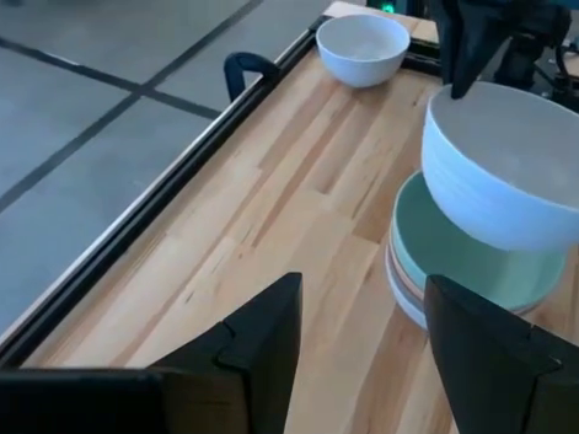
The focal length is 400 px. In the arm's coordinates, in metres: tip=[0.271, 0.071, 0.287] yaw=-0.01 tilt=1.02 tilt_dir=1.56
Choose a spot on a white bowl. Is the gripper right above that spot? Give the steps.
White bowl: pixel (529, 166)
Where the gripper would land: below the image
Gap right in the image ≈ 0.146 m
Gap up in the image ≈ 0.180 m
Image right, in the arm's axes = (cos(yaw), sin(yaw)) = (cos(-0.01), sin(-0.01)) = (1.000, -0.010)
Image up, in the arm's axes = (-sin(yaw), cos(yaw)) = (0.010, 1.000)
Move = gap right × image right + gap up × image up = 0.146 × (1.000, -0.010) + 0.180 × (0.010, 1.000) = (0.148, 0.179) m
Target = tip + move = (0.271, 0.071) + (0.148, 0.179) = (0.419, 0.250) m
Distance to move = √(0.148² + 0.179²) = 0.232 m
Lined up (within 0.02 m)? 0.232 ≥ 0.02, so no
